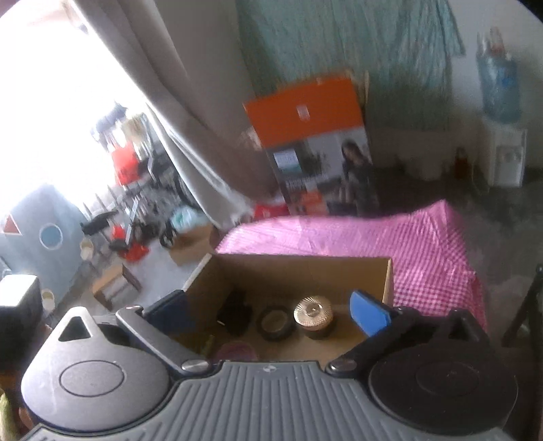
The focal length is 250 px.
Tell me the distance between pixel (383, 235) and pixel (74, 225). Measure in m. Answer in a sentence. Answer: The distance separating pixel (383, 235) and pixel (74, 225) is roughly 2.150 metres.
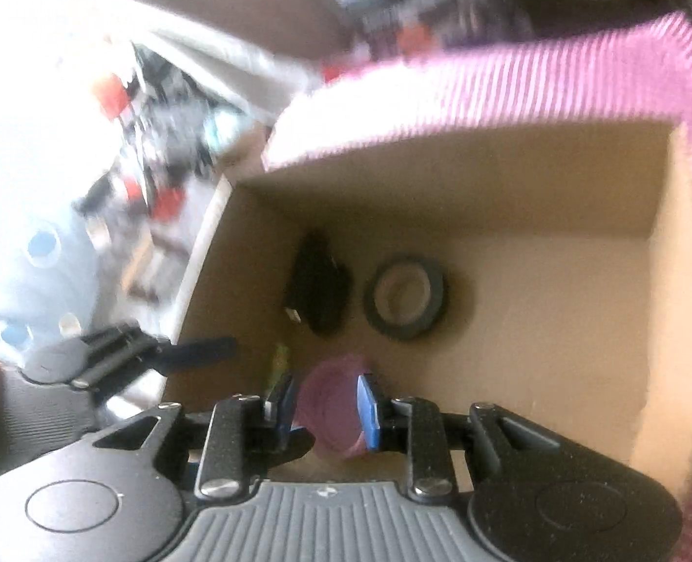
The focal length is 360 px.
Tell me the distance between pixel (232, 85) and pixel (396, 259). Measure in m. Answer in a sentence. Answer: The distance separating pixel (232, 85) and pixel (396, 259) is roughly 1.123 metres.
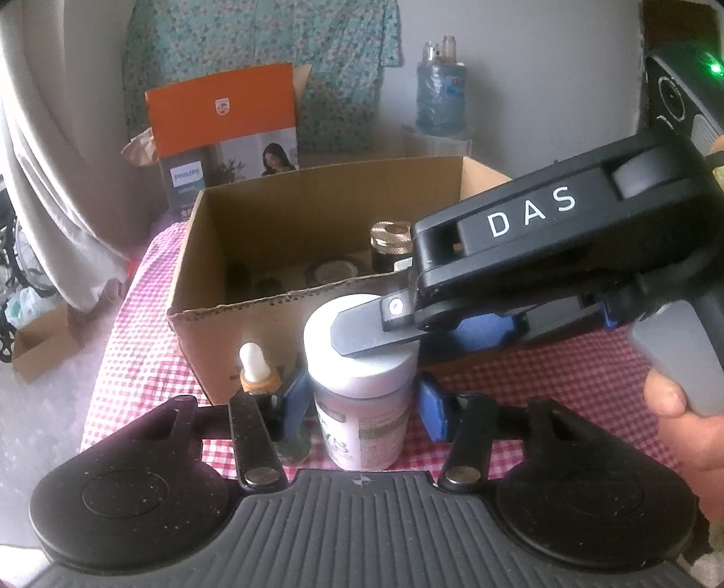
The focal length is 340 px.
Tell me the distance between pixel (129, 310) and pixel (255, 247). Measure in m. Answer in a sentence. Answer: The distance separating pixel (129, 310) and pixel (255, 247) is roughly 0.165 metres.
